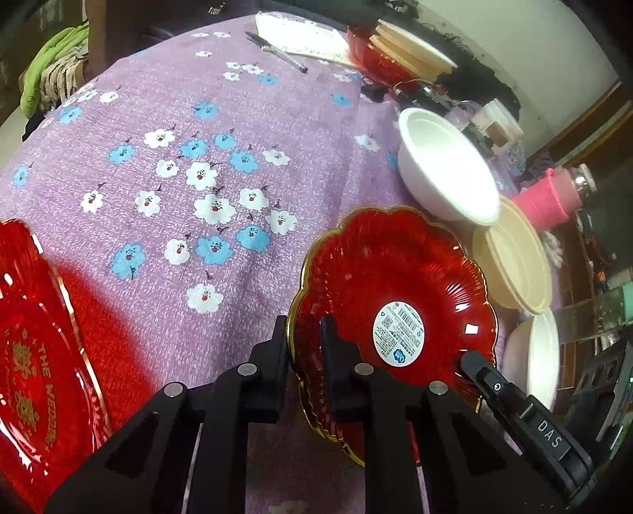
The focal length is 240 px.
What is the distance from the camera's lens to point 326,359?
0.09m

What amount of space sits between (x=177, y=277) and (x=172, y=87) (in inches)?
7.36

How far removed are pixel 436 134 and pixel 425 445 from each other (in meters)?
0.26

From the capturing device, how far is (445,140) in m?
0.20

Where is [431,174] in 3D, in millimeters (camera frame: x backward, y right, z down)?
(-155, 94, -62)

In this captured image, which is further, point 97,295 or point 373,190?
point 373,190

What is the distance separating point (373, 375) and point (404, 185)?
187 millimetres

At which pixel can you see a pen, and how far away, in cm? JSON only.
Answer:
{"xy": [277, 51], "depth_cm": 23.5}

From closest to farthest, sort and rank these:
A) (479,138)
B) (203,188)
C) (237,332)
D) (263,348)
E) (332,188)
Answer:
(263,348) < (237,332) < (203,188) < (332,188) < (479,138)

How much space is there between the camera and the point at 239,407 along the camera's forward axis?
0.198ft

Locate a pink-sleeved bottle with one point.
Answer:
(550, 202)

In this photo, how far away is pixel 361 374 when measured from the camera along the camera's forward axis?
0.242ft

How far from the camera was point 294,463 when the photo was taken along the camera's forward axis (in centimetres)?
10.5

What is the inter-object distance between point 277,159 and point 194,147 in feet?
0.21

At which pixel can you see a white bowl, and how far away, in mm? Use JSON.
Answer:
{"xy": [447, 174], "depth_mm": 212}

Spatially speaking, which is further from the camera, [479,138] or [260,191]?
[479,138]

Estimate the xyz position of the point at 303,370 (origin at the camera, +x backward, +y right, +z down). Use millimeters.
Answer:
(-99, 0, 49)

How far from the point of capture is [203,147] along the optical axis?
6.09 inches

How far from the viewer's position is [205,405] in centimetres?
6.4

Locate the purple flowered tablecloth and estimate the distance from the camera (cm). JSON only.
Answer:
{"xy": [178, 119], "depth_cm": 15.6}

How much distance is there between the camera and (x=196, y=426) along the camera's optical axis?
0.06m
